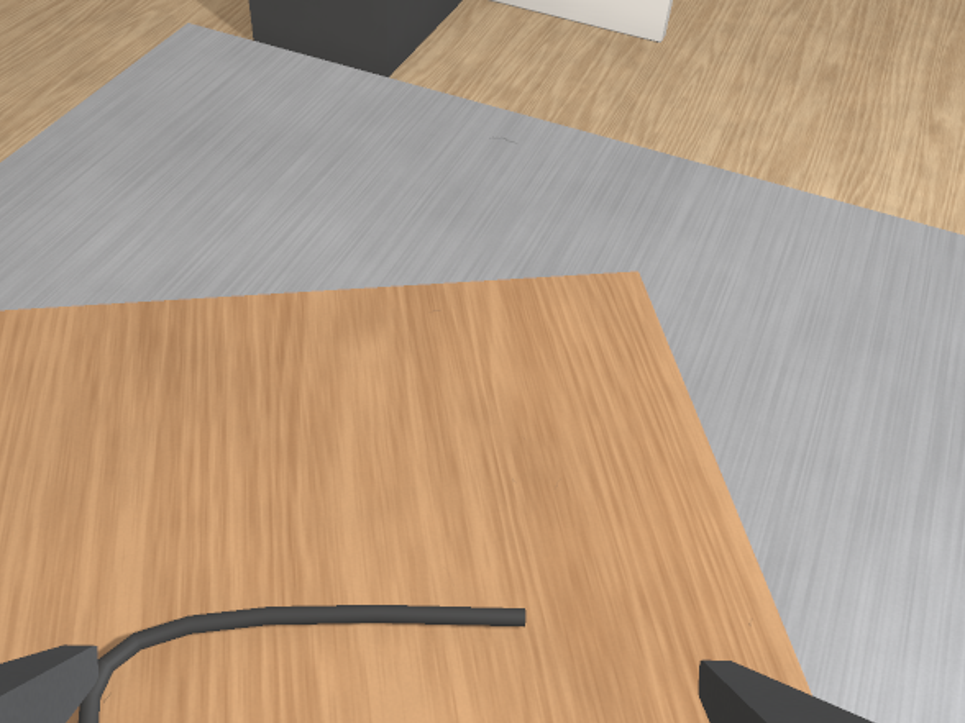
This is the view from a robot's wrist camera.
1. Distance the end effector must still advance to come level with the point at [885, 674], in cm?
9.0 cm.
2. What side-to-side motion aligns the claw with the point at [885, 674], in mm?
Right 109 mm.
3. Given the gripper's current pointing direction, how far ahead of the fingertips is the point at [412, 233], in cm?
20.6 cm.
